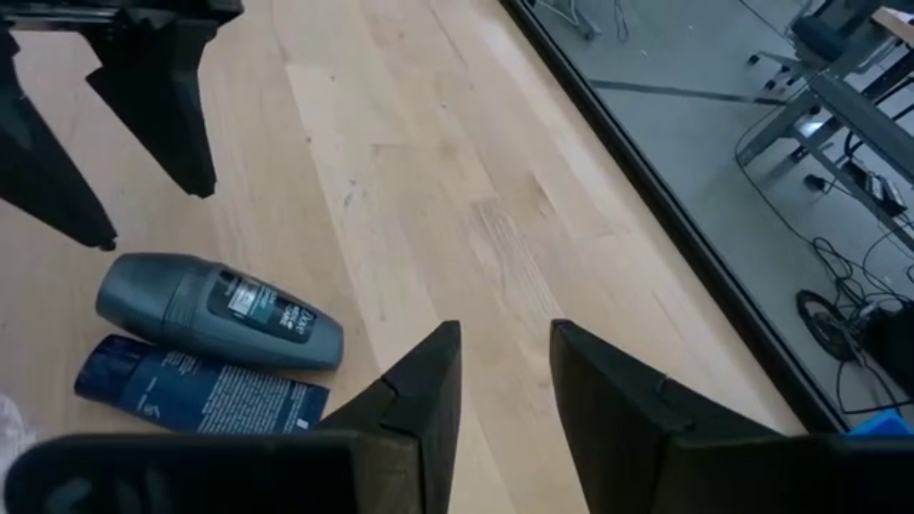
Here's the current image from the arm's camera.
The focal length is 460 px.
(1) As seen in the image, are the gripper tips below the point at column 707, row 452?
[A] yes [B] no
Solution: B
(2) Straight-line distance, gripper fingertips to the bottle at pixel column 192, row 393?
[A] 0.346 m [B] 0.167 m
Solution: B
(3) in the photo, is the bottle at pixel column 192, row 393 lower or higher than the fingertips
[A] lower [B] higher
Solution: A
